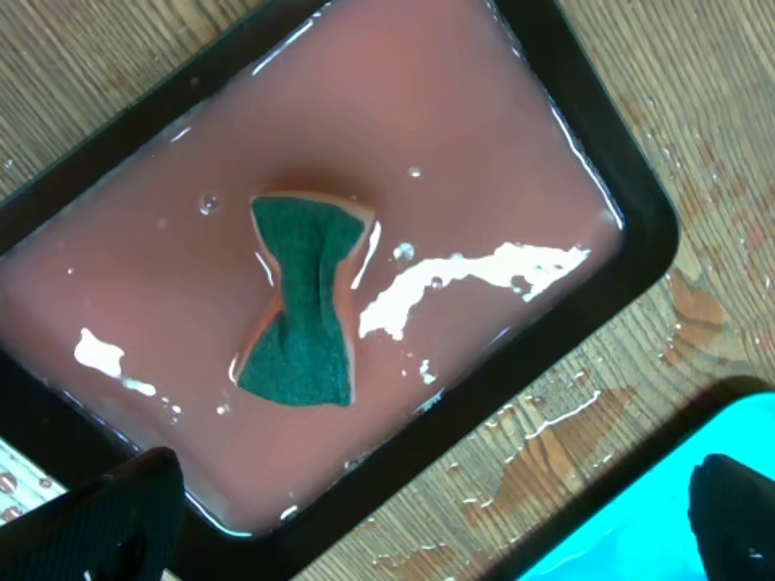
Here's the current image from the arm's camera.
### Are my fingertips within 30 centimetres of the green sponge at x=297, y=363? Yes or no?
yes

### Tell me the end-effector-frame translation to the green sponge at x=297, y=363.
left: 5.9 centimetres, down: 5.4 centimetres, forward: 11.6 centimetres

